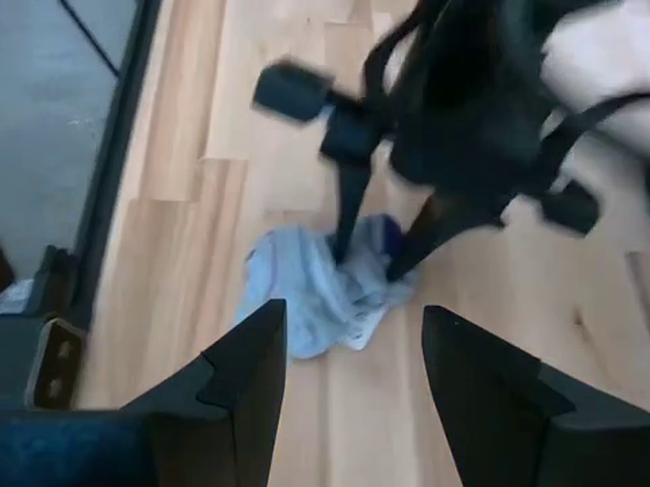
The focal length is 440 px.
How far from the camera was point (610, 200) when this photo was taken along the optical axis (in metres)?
0.348

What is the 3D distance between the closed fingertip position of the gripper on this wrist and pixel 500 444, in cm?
4.5

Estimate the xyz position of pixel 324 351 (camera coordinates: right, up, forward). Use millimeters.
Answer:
(0, -64, 259)

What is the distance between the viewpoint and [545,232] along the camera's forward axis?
32.7cm

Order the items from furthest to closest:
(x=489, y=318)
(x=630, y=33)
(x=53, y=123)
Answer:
1. (x=53, y=123)
2. (x=630, y=33)
3. (x=489, y=318)

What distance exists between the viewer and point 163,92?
0.335m

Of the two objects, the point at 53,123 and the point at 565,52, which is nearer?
the point at 565,52

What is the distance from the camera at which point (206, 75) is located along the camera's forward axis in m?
0.348

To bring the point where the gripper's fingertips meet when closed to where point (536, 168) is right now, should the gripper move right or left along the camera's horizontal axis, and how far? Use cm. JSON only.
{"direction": "right", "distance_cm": 7.1}

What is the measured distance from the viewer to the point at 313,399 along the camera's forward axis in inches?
10.01

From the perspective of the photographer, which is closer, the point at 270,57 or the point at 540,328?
the point at 540,328

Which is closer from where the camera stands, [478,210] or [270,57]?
[478,210]

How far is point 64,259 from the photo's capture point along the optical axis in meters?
0.244

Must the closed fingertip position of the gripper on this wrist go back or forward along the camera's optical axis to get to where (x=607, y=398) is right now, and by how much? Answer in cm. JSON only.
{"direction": "back", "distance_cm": 4.5}

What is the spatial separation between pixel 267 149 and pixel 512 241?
19.1 centimetres

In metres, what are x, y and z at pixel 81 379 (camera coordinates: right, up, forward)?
(-0.135, -0.075, 0.238)

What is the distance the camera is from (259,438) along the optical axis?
0.075 meters

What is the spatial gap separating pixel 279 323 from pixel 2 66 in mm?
1508

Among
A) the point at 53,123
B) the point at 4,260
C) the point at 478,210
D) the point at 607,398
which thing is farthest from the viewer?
the point at 53,123

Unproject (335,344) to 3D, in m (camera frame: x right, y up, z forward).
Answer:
(0.006, -0.062, 0.267)

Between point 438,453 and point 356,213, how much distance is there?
146mm

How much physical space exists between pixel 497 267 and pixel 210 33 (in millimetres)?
297

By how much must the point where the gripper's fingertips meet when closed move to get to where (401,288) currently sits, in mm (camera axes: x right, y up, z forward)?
(41, -10, 172)

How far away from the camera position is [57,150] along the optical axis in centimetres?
110.2

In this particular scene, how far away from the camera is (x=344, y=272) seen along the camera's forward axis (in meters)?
0.260

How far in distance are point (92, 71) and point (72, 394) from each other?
126.4 centimetres

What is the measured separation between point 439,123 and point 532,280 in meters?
0.183
